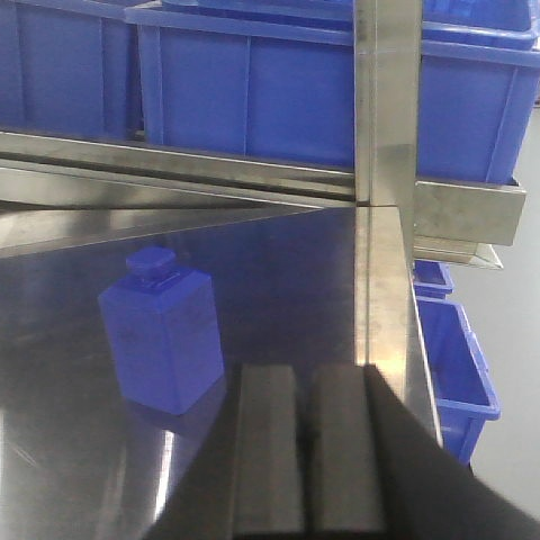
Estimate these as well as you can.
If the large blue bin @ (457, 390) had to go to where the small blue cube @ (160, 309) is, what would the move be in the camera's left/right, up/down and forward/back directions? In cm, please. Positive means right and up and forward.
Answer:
-38.6, 25.7, -85.8
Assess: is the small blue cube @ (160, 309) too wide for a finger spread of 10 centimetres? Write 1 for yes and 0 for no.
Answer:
0
